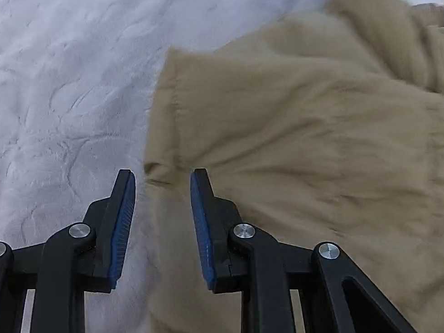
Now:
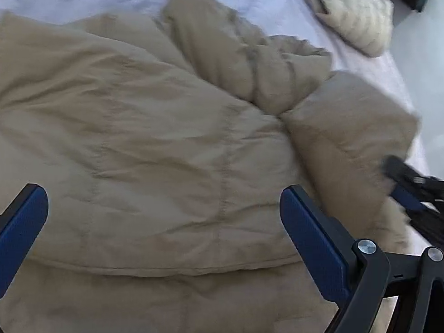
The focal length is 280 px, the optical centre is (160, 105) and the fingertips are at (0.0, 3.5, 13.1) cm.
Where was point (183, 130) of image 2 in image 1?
[406, 151]
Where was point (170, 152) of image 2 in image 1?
[400, 182]
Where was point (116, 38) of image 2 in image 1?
[318, 54]
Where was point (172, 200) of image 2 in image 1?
[399, 230]
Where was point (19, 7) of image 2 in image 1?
[160, 31]
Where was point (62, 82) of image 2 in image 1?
[280, 130]
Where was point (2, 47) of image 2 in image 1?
[184, 101]
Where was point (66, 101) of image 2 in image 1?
[292, 153]
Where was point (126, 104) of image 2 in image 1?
[355, 139]
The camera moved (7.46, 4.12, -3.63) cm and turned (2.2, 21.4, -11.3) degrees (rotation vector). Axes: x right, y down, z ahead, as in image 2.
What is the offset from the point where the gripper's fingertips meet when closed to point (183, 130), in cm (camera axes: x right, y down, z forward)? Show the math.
In image 1: (406, 151)
Lens distortion: too large to triangulate
Depth: about 20.5 cm
Right of the camera = (x - centre x) * depth / focal length = (183 - 160) * 20.5 / 280 = 1.7 cm
Down from the camera = (y - centre y) * depth / focal length = (130 - 105) * 20.5 / 280 = 1.8 cm
Offset = (right, down, depth) - fingertips = (1.7, 1.8, 20.5) - (0.0, 3.5, 13.1) = (1.7, -1.7, 7.4) cm
Would the fingertips close on that exact spot? no
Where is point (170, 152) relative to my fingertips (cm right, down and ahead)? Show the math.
In image 1: (400, 182)
Lens distortion: too large to triangulate
Depth: about 19.6 cm
Right of the camera = (x - centre x) * depth / focal length = (170 - 160) * 19.6 / 280 = 0.7 cm
Down from the camera = (y - centre y) * depth / focal length = (152 - 105) * 19.6 / 280 = 3.3 cm
Offset = (right, down, depth) - fingertips = (0.7, 3.3, 19.6) - (0.0, 3.5, 13.1) = (0.7, -0.2, 6.5) cm
Would the fingertips close on that exact spot? no
